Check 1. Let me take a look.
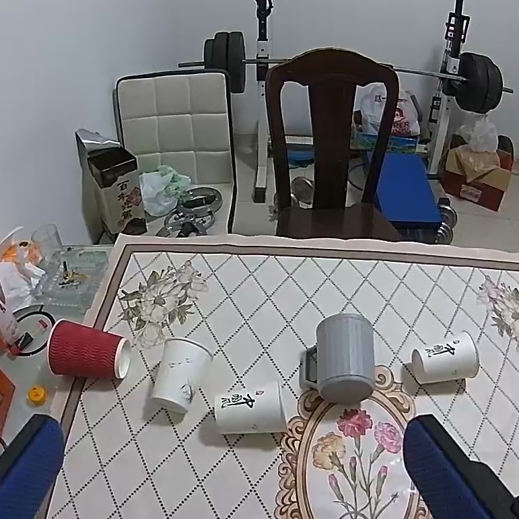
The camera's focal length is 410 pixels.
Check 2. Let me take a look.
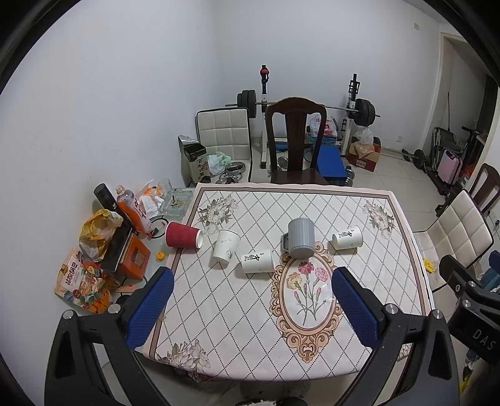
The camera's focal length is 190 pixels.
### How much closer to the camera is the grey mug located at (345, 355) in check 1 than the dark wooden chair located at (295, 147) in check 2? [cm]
75.7cm.

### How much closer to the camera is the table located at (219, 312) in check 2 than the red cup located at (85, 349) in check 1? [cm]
9.5cm.

